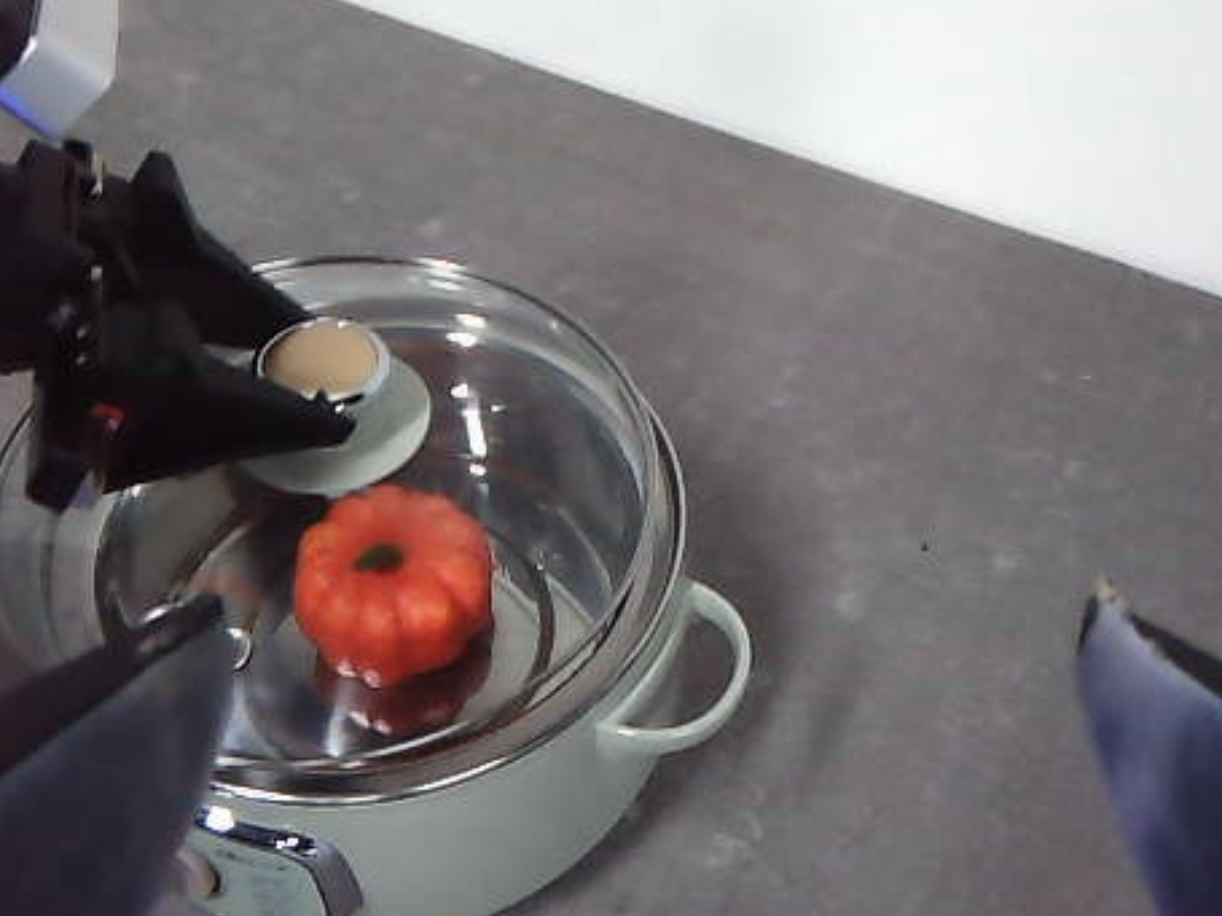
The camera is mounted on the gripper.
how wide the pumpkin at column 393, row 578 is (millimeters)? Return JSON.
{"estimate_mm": 78}

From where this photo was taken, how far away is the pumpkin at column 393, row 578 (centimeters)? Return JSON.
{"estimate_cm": 47.1}

